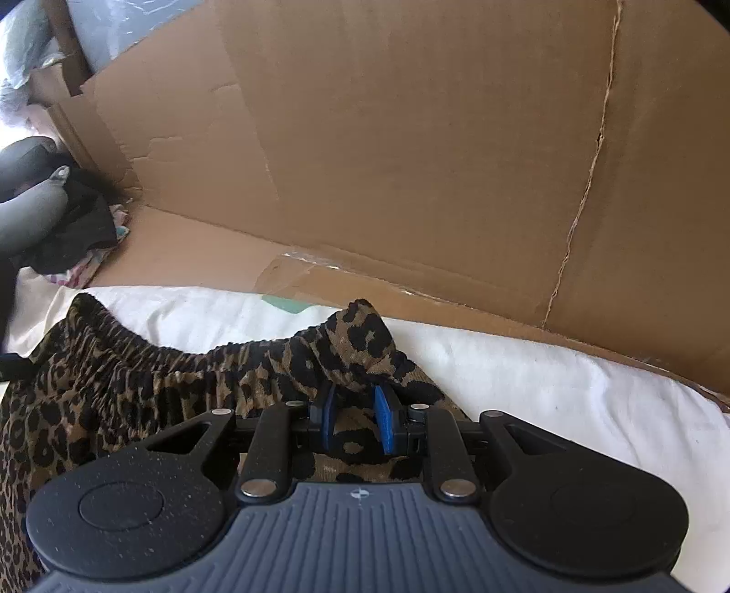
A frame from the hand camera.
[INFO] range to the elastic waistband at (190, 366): 7.0 in
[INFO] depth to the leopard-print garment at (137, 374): 6.6 in
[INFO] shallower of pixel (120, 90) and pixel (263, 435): pixel (263, 435)
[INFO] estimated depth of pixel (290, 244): 11.3 in
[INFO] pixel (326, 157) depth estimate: 7.5 in
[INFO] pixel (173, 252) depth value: 13.1 in
